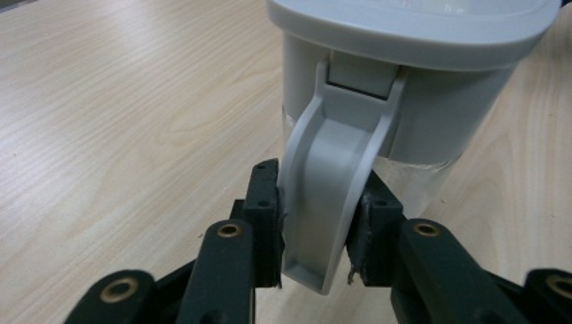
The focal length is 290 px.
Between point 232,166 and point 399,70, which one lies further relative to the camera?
point 232,166

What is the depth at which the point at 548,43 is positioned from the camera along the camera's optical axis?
28.0cm

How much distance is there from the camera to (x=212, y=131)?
211mm

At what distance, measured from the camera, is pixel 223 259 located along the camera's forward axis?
0.198ft

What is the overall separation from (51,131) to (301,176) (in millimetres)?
229

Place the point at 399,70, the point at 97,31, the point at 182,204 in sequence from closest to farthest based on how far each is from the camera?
the point at 399,70, the point at 182,204, the point at 97,31

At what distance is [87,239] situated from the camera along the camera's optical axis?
159 millimetres

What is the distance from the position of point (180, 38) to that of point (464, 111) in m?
0.303

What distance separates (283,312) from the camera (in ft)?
0.439

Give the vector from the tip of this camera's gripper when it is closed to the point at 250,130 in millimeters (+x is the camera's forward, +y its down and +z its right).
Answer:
(98, -30, -35)

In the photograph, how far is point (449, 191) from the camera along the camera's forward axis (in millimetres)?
172

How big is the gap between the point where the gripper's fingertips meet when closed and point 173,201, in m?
0.098

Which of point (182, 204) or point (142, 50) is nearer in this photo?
point (182, 204)

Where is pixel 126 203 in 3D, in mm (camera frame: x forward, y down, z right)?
(173, 24, -95)

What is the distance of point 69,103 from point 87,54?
78 mm

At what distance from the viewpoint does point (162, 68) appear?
0.267 m

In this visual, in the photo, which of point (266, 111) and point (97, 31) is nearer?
point (266, 111)

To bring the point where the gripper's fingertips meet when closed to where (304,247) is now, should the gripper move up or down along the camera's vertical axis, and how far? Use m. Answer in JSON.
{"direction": "down", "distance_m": 0.018}

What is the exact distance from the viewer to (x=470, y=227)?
157 millimetres

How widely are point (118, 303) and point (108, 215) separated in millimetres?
136

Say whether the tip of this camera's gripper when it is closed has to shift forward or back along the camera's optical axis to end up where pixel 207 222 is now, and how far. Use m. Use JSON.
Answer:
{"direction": "forward", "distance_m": 0.051}

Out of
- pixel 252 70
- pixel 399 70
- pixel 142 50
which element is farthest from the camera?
pixel 142 50

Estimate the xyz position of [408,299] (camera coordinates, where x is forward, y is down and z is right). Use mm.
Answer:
(69, 32, 29)

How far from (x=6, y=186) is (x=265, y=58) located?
0.696 ft

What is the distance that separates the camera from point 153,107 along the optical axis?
0.230 metres

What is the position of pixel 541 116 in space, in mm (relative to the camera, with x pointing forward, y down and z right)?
(213, -33, 187)

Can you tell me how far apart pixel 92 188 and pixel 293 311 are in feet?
0.466
